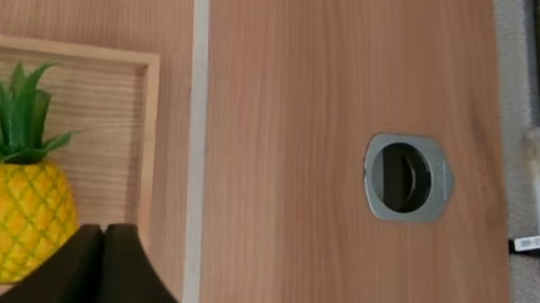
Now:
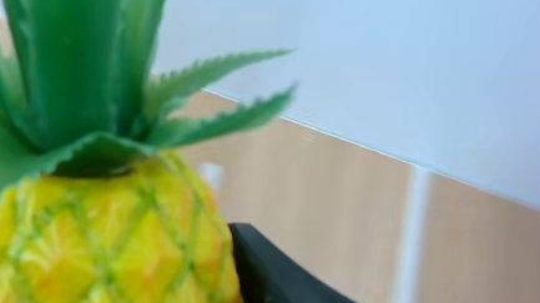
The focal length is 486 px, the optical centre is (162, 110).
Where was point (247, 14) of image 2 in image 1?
out of view
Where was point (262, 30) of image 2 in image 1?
out of view
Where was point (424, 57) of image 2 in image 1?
out of view
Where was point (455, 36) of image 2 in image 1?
out of view
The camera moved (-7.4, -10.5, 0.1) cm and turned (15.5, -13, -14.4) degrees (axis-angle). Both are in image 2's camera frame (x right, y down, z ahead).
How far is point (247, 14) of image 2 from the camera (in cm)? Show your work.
Match in image 1: out of view, so can't triangulate
Depth ≈ 29.6 cm
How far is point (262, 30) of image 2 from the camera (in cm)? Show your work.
Match in image 1: out of view, so can't triangulate
Depth ≈ 30.5 cm
